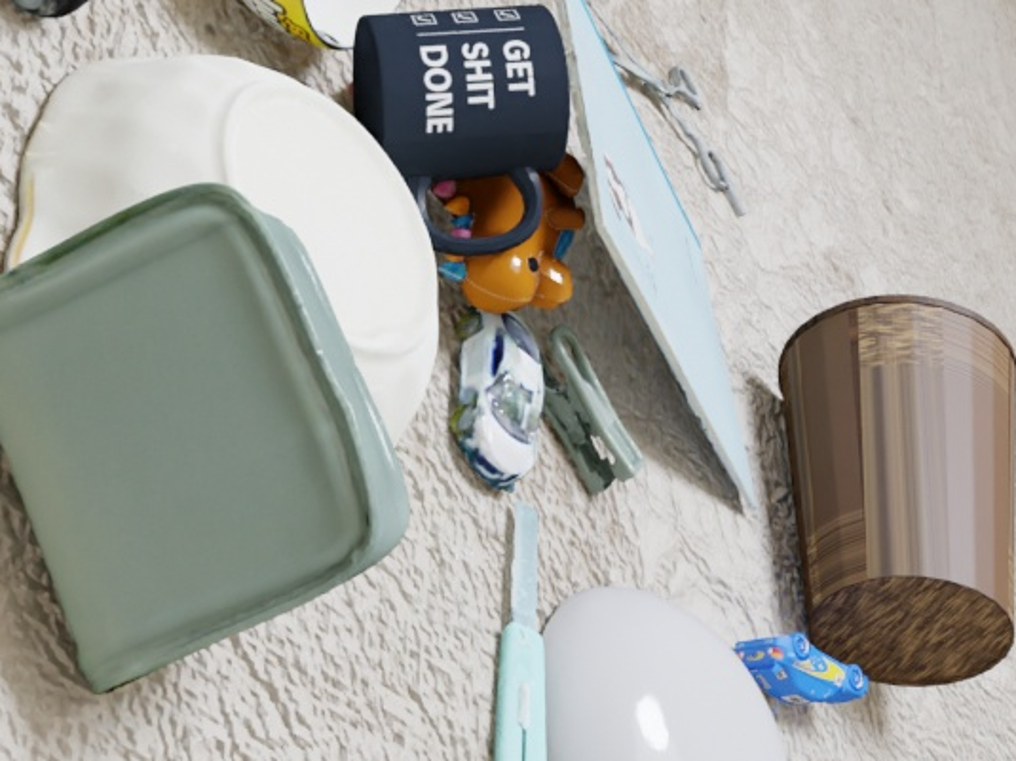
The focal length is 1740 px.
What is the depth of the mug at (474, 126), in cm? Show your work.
Endpoints: (463, 9), (463, 257)
Actual span ≈ 10.3 cm
Span in the image = 257 - 9 = 248 px
Depth = focal length × actual span / span in the image = 1740 × 10.3 / 248 = 72.3 cm
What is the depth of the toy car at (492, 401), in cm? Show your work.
Endpoints: (511, 313), (494, 490)
Actual span ≈ 7.5 cm
Span in the image = √((511 - 494)² + (490 - 313)²) = 178 px
Depth = focal length × actual span / span in the image = 1740 × 7.5 / 178 = 73.3 cm
